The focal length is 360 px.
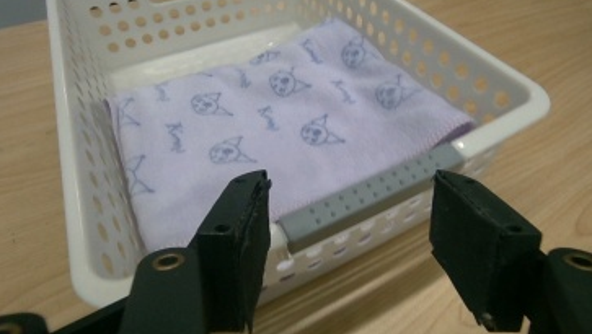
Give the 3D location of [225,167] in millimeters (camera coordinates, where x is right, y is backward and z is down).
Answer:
(-40, -208, 0)

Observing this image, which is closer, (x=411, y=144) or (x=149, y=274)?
(x=149, y=274)

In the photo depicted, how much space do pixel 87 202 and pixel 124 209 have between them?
0.166ft

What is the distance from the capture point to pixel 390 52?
0.26m

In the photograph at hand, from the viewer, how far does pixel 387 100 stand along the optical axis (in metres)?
0.23

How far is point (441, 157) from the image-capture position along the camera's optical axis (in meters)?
0.14

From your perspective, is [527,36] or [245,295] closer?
[245,295]

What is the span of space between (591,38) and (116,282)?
1.498ft

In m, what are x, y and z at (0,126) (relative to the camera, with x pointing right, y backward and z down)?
(-0.237, -0.296, -0.033)

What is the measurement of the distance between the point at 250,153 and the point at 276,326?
0.10 meters

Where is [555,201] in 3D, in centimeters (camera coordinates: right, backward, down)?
(16.8, -21.9, 2.2)

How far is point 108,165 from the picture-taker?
7.69 inches

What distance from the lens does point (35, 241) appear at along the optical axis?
0.22 m

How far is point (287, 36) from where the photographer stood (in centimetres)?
36.6

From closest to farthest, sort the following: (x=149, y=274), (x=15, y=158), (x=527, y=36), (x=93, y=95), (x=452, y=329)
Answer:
(x=149, y=274) < (x=452, y=329) < (x=93, y=95) < (x=15, y=158) < (x=527, y=36)

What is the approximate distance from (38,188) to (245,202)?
0.768 ft

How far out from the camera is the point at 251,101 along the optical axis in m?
0.25

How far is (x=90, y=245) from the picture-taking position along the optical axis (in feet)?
0.41

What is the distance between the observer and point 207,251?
0.07 metres

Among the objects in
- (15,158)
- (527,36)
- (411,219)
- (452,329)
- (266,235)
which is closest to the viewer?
(266,235)

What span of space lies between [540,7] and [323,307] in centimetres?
42.2

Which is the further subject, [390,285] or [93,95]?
[93,95]

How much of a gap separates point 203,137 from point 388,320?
15.2cm
